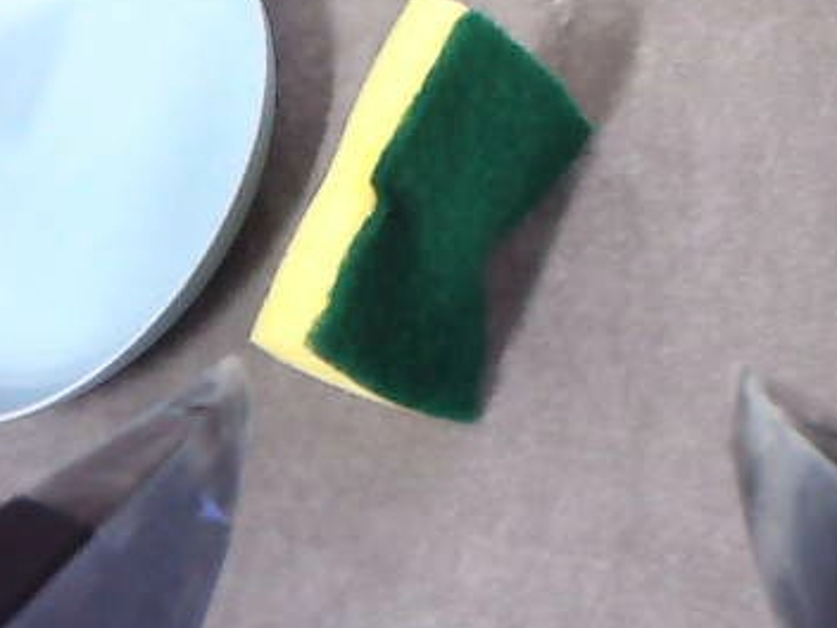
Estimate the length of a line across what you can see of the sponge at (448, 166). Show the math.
True size ≈ 10.0 cm
Opposite edges: (357, 394), (502, 31)
Size in the image = √((502 − 357)² + (394 − 31)²) = 391 px
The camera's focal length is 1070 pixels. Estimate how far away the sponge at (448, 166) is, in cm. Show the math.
Depth = focal length × true size / size in the image = 1070 × 10.0 / 391 = 27.4 cm
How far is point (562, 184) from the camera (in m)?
0.32
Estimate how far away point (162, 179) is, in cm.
38.3
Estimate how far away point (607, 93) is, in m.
0.33
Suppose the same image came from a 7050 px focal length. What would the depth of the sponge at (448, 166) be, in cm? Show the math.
Depth = focal length × true size / size in the image = 7050 × 10.0 / 391 = 180.3 cm
